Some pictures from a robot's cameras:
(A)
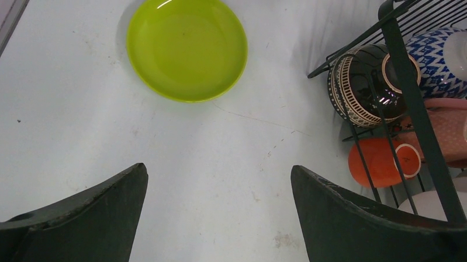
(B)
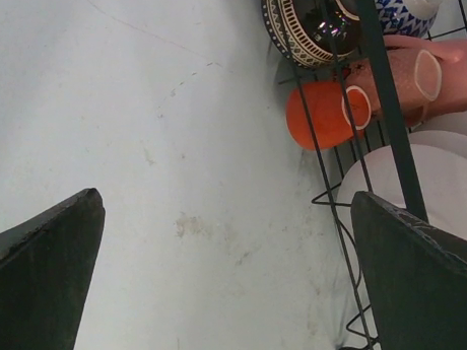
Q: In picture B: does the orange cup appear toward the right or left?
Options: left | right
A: right
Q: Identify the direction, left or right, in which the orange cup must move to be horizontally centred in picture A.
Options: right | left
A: left
